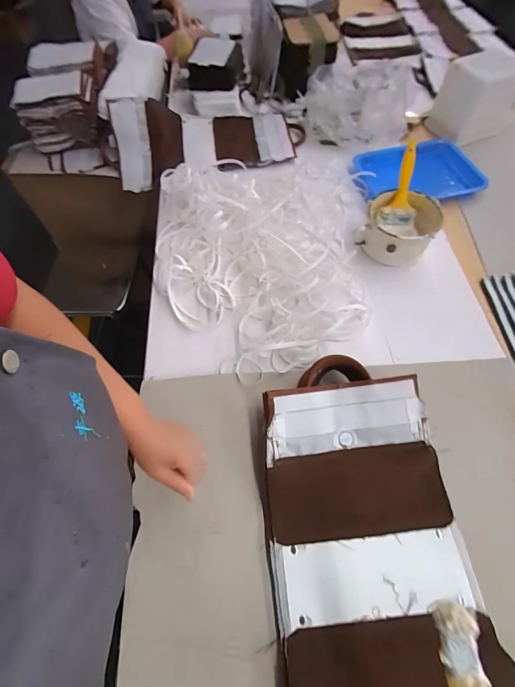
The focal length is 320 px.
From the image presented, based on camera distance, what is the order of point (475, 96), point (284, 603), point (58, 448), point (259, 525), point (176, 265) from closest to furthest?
point (58, 448) < point (284, 603) < point (259, 525) < point (176, 265) < point (475, 96)

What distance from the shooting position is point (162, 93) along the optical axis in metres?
1.134

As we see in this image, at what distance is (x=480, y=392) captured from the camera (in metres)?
0.554

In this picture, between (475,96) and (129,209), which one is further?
(129,209)

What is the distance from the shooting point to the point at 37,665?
170 millimetres

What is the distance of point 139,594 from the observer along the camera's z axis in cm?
42.2

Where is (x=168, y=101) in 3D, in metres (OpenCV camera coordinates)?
(-0.318, -0.861, 1.152)

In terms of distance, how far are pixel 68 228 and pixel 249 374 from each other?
1015mm

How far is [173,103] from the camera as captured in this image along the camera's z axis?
1147 millimetres

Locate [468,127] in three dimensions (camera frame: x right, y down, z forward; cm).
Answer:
(53.9, -55.2, 82.7)

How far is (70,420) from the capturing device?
0.229 meters

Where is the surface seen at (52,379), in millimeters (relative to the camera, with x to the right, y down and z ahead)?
(-145, 25, 228)

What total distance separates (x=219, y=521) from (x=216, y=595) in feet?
0.281

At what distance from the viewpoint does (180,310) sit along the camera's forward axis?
65.2 centimetres

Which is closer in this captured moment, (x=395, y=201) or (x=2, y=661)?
(x=2, y=661)

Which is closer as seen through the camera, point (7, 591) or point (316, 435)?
point (7, 591)

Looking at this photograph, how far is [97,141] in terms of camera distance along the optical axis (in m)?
0.977

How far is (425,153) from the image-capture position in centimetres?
85.5

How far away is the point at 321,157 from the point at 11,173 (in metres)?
0.940

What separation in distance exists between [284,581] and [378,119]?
1051 mm

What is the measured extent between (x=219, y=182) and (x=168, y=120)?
33.0cm

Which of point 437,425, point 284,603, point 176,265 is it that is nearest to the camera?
point 284,603

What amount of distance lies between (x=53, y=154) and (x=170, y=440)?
3.529 feet
